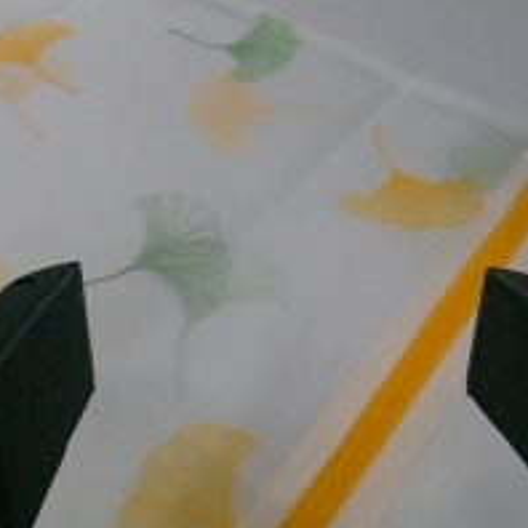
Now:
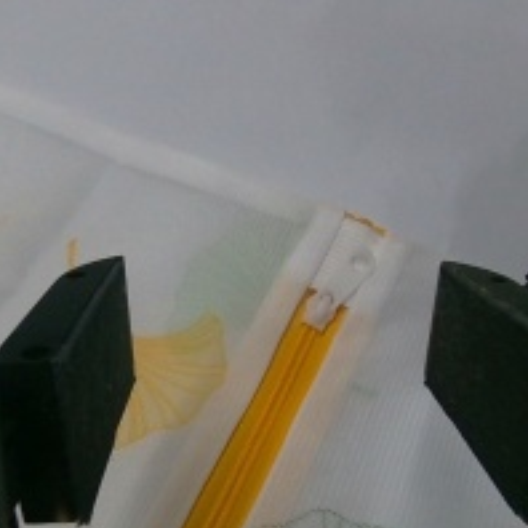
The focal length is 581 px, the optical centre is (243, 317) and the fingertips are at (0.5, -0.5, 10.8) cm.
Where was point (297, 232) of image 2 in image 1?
[527, 143]
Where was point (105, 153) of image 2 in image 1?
[391, 85]
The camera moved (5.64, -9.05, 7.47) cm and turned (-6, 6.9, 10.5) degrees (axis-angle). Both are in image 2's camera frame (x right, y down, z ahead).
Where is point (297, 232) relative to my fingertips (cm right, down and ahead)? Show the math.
Same point in image 1: (527, 143)
Lens distortion: small
With the camera's turn undone = (527, 143) rotated by (6, -6.9, -10.5) degrees = (414, 41)
Parallax in y = 41 - 232 = -191 px
Pixels from centre = 41 - 317 = -276 px
Depth = (focal length * move down - pixels from centre * move ahead) / parallax = (581 * (-9.05) - (-276) * 7.47) / (-191) = (-5258.05 - (-2061.72)) / (-191) = -3196.33 / (-191) = 16.7 cm
Right of the camera = (x - centre x) * depth / focal length = (297 - 243) * 16.7 / 581 = 1.6 cm
Down from the camera = (y - centre y) * depth / focal length = (232 - 317) * 16.7 / 581 = -2.4 cm
From the fingertips = (right, down, depth) - fingertips = (1.6, -2.4, 16.7) - (0.5, -0.5, 10.8) = (1.1, -1.9, 5.9) cm
If I closed now, would that point be between the fingertips? no
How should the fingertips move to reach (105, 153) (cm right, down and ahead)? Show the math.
Same point in image 1: (391, 85)
Lens distortion: small
With the camera's turn undone = (391, 85) rotated by (6, -6.9, -10.5) degrees = (273, -1)
Parallax in x = 273 - 105 = 168 px
Pixels from centre = 273 - 243 = 30 px
Depth = (focal length * move right - pixels from centre * move ahead) / parallax = (581 * 5.64 - 30 * 7.47) / 168 = (3276.84 - 224.1) / 168 = 3052.74 / 168 = 18.2 cm
Right of the camera = (x - centre x) * depth / focal length = (105 - 243) * 18.2 / 581 = -4.3 cm
Down from the camera = (y - centre y) * depth / focal length = (153 - 317) * 18.2 / 581 = -5.1 cm
From the fingertips = (right, down, depth) - fingertips = (-4.3, -5.1, 18.2) - (0.5, -0.5, 10.8) = (-4.8, -4.6, 7.4) cm
If I closed now, would that point be between the fingertips? no
